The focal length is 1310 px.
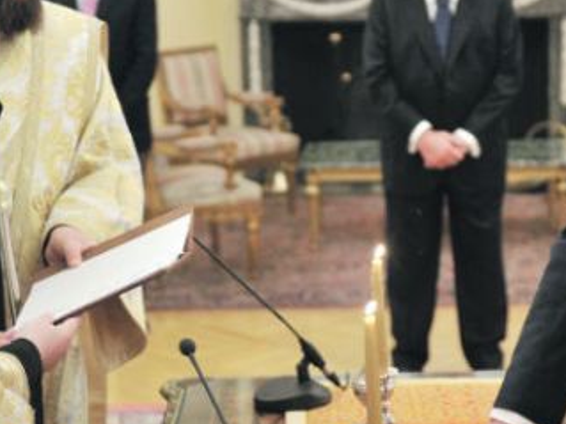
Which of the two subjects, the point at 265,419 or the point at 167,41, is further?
the point at 167,41

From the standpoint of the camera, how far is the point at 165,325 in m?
6.50

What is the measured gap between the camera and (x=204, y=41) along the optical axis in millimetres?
10216

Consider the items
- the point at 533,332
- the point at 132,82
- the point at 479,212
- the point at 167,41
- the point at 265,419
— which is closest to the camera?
the point at 533,332

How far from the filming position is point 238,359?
590cm

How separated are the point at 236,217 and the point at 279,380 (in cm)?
435

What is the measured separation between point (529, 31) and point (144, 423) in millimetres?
6116

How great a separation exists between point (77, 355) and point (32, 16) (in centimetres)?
83

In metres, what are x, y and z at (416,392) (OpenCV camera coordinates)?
(0.30, 0.41, 2.96)

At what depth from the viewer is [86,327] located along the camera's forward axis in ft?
10.9

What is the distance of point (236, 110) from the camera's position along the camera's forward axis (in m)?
10.3

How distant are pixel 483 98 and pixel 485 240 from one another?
56cm

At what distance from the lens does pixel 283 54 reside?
33.6ft

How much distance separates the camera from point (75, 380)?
3081mm

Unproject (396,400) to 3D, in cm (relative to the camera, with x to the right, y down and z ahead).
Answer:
(25, 42, 292)

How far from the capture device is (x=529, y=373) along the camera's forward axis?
234 cm

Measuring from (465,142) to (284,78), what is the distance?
5.40 m

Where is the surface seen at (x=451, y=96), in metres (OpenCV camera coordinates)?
(0.66, -0.45, 5.09)

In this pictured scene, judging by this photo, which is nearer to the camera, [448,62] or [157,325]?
[448,62]

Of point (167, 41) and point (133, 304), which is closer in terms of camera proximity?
point (133, 304)

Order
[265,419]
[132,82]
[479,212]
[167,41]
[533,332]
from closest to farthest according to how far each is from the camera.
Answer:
[533,332] < [265,419] < [479,212] < [132,82] < [167,41]

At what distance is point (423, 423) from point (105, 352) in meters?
0.91

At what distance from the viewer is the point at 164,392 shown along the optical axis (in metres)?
3.05
